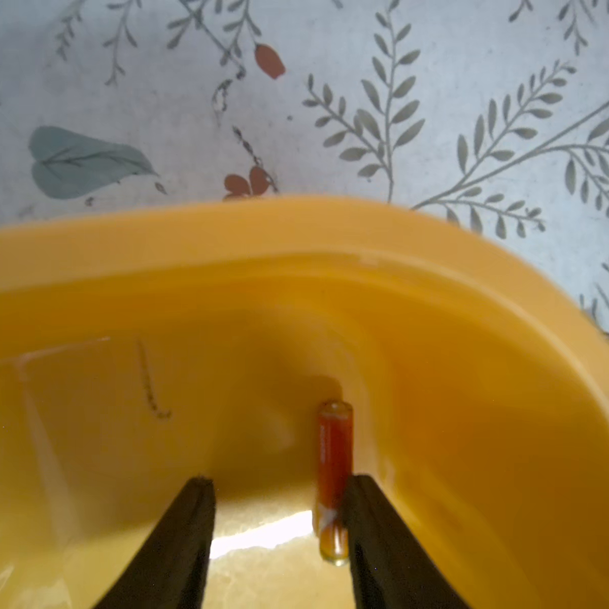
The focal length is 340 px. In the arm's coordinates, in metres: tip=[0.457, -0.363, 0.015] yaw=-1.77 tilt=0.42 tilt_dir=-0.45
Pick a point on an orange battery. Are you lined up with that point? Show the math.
Orange battery: at (336, 411)
Going straight down, the gripper lands at: (288, 493)
Error right in the picture: about 0.012 m
Error up in the picture: about 0.023 m
Picture right, in the arm's axes = (cos(yaw), sin(yaw)) = (cos(-1.77), sin(-1.77)) = (-0.198, -0.980)
Picture up, in the arm's axes = (-sin(yaw), cos(yaw)) = (0.980, -0.198)
Move = error right * picture right + error up * picture up = 0.012 * (-0.198, -0.980) + 0.023 * (0.980, -0.198) = (0.020, -0.016) m
New position = tip + move = (0.457, -0.363) + (0.020, -0.016) = (0.477, -0.379) m
Length of the move = sqrt(0.020^2 + (-0.016)^2) = 0.026 m
Lined up (within 0.02 m)? 0.026 >= 0.02, so no
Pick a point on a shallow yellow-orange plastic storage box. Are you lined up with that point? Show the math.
Shallow yellow-orange plastic storage box: at (65, 364)
Going straight down, the gripper lands at: (288, 493)
Error right in the picture: about -0.056 m
Error up in the picture: about 0.037 m
Picture right, in the arm's axes = (cos(yaw), sin(yaw)) = (cos(-1.77), sin(-1.77)) = (-0.198, -0.980)
Picture up, in the arm's axes = (-sin(yaw), cos(yaw)) = (0.980, -0.198)
Move = error right * picture right + error up * picture up = -0.056 * (-0.198, -0.980) + 0.037 * (0.980, -0.198) = (0.047, 0.048) m
New position = tip + move = (0.457, -0.363) + (0.047, 0.048) = (0.504, -0.315) m
Length of the move = sqrt(0.047^2 + 0.048^2) = 0.067 m
Lined up (within 0.02 m)? 0.067 >= 0.02, so no
